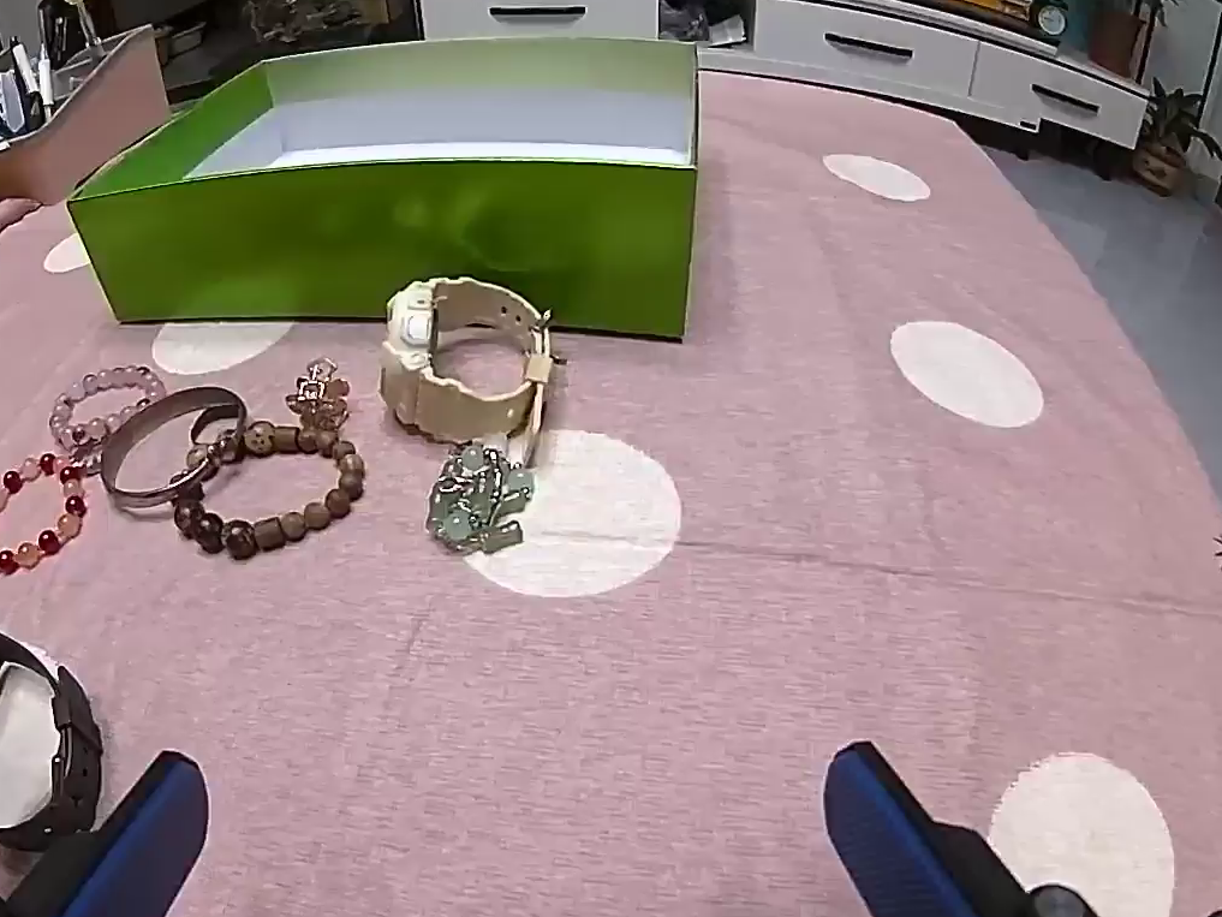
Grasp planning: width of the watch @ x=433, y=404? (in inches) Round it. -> Roughly 2 inches.
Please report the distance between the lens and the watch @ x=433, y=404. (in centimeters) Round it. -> Roughly 24 centimeters.
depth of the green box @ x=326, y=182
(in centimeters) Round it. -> Roughly 25 centimeters.
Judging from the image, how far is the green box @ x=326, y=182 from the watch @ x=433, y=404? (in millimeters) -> Roughly 101 millimeters.
